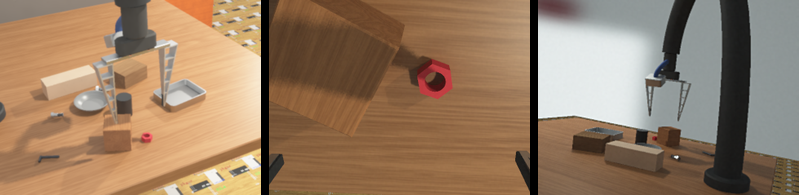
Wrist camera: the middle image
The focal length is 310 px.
Compute the depth of the block in camera coordinates. 130mm
Relative to my gripper, is the nut on the left or the right? right
Give me the in-plane correction for aiming the gripper at the block. left 32mm, then up 37mm
